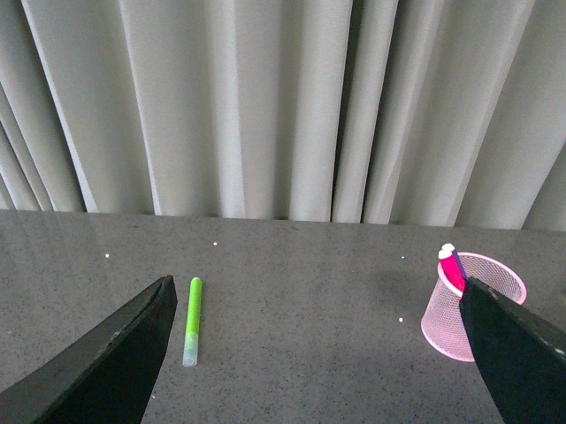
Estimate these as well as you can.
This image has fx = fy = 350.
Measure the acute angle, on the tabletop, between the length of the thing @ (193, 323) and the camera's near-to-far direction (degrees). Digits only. 10
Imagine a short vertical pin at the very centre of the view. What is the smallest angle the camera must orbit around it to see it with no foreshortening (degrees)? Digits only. 30
